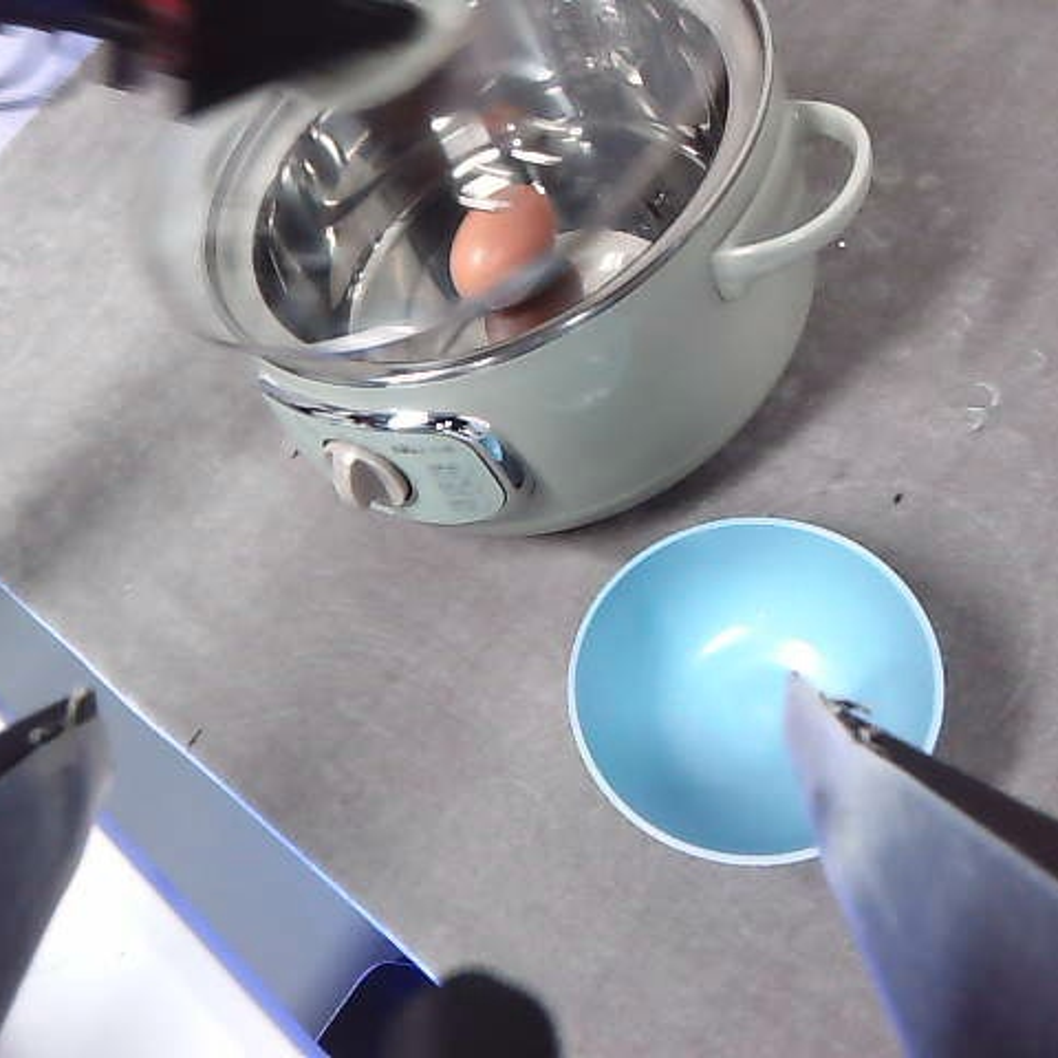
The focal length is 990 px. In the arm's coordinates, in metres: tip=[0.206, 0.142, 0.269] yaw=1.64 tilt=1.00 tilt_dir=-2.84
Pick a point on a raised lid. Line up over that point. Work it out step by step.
Raised lid: at (329, 265)
Spot straight below the gripper: (708, 1008)
Gap right in the picture ~ -0.125 m
Gap up in the picture ~ 0.319 m
Picture right, in the arm's axes = (cos(yaw), sin(yaw)) = (cos(1.64), sin(1.64)) = (-0.069, 0.998)
Picture up, in the arm's axes = (-sin(yaw), cos(yaw)) = (-0.998, -0.069)
Move = gap right * picture right + gap up * picture up = -0.125 * (-0.069, 0.998) + 0.319 * (-0.998, -0.069) = (-0.310, -0.147) m
Goal = tip + move = (0.206, 0.142) + (-0.310, -0.147) = (-0.104, -0.005) m
Distance to move = sqrt((-0.310)**2 + (-0.147)**2) = 0.343 m
Lined up to begin with (within 0.02 m)? 0.343 >= 0.02, so no
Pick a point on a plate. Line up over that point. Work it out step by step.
Plate: at (757, 684)
Spot straight below the gripper: (708, 1008)
Gap right in the picture ~ 0.034 m
Gap up in the picture ~ 0.107 m
Picture right, in the arm's axes = (cos(yaw), sin(yaw)) = (cos(1.64), sin(1.64)) = (-0.069, 0.998)
Picture up, in the arm's axes = (-sin(yaw), cos(yaw)) = (-0.998, -0.069)
Move = gap right * picture right + gap up * picture up = 0.034 * (-0.069, 0.998) + 0.107 * (-0.998, -0.069) = (-0.109, 0.027) m
Goal = tip + move = (0.206, 0.142) + (-0.109, 0.027) = (0.097, 0.169) m
Distance to move = sqrt((-0.109)**2 + 0.027**2) = 0.112 m
Lined up to begin with (within 0.02 m)? 0.112 >= 0.02, so no
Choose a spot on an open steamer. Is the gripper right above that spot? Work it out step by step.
Open steamer: at (616, 419)
Spot straight below the gripper: (708, 1008)
Gap right in the picture ~ 0.004 m
Gap up in the picture ~ 0.184 m
Picture right, in the arm's axes = (cos(yaw), sin(yaw)) = (cos(1.64), sin(1.64)) = (-0.069, 0.998)
Picture up, in the arm's axes = (-sin(yaw), cos(yaw)) = (-0.998, -0.069)
Move = gap right * picture right + gap up * picture up = 0.004 * (-0.069, 0.998) + 0.184 * (-0.998, -0.069) = (-0.184, -0.009) m
Goal = tip + move = (0.206, 0.142) + (-0.184, -0.009) = (0.022, 0.133) m
Distance to move = sqrt((-0.184)**2 + (-0.009)**2) = 0.184 m
Lined up (within 0.02 m)? 0.184 >= 0.02, so no
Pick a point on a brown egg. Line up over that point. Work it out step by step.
Brown egg: at (501, 243)
Spot straight below the gripper: (708, 1008)
Gap right in the picture ~ -0.037 m
Gap up in the picture ~ 0.292 m
Picture right, in the arm's axes = (cos(yaw), sin(yaw)) = (cos(1.64), sin(1.64)) = (-0.069, 0.998)
Picture up, in the arm's axes = (-sin(yaw), cos(yaw)) = (-0.998, -0.069)
Move = gap right * picture right + gap up * picture up = -0.037 * (-0.069, 0.998) + 0.292 * (-0.998, -0.069) = (-0.289, -0.057) m
Goal = tip + move = (0.206, 0.142) + (-0.289, -0.057) = (-0.083, 0.085) m
Distance to move = sqrt((-0.289)**2 + (-0.057)**2) = 0.295 m
Lined up to begin with (within 0.02 m)? 0.295 >= 0.02, so no
